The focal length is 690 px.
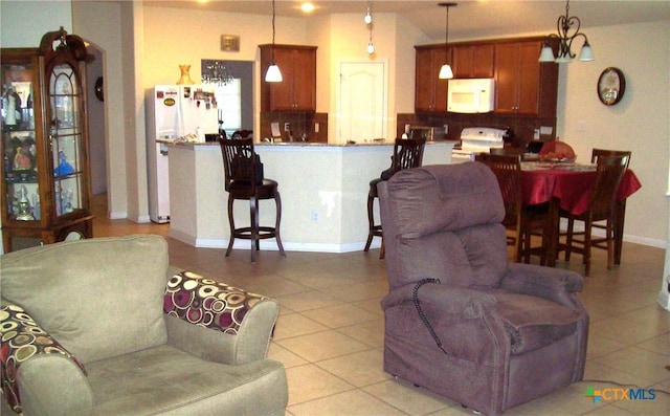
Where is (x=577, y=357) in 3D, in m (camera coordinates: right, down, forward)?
(1.23, 0.76, 3.51)

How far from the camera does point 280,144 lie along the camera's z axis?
21.9ft

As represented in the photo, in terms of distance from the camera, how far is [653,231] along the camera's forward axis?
7.36m

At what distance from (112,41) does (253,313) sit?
6564mm

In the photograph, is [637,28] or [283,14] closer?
[637,28]

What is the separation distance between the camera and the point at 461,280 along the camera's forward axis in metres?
3.54

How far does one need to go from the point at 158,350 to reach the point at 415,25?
24.3ft

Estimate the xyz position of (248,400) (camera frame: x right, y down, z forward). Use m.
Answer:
(-0.31, 0.69, 2.46)

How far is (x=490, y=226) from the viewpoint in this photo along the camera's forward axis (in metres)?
3.80

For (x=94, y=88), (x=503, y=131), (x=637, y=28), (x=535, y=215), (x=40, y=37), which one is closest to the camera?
(x=40, y=37)

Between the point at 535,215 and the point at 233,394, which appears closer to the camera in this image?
the point at 233,394

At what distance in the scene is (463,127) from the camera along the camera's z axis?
932 centimetres

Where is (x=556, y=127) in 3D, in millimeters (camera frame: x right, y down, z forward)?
(2612, -951, 8125)

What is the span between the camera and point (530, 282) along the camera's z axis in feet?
12.0

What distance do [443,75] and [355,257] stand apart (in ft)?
9.77

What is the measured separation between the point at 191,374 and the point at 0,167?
256cm

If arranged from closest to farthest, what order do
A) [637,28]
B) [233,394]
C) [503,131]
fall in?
[233,394], [637,28], [503,131]

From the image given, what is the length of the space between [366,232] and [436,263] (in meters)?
3.58

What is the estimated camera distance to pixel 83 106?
491 cm

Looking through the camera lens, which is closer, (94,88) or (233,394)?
(233,394)

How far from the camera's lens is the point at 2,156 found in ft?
14.5

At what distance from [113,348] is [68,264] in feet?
1.26

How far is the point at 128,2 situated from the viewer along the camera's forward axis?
8055 millimetres
